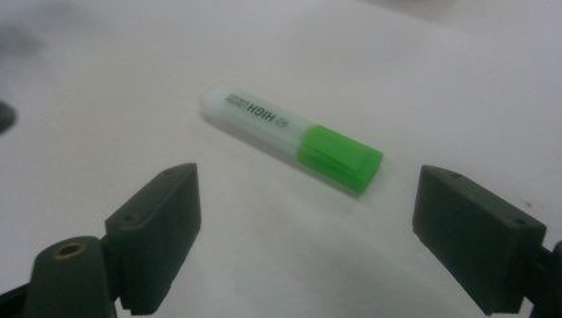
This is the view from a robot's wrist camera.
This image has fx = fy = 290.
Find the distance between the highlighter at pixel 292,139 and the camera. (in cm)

Close to 16.5 cm.

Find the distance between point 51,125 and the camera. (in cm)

Close to 21.0 cm.

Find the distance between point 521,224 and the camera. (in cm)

Close to 6.3 cm.

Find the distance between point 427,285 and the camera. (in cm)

Close to 12.5 cm.

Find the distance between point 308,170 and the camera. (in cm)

Close to 16.5 cm.

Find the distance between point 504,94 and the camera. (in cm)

Close to 18.4 cm.

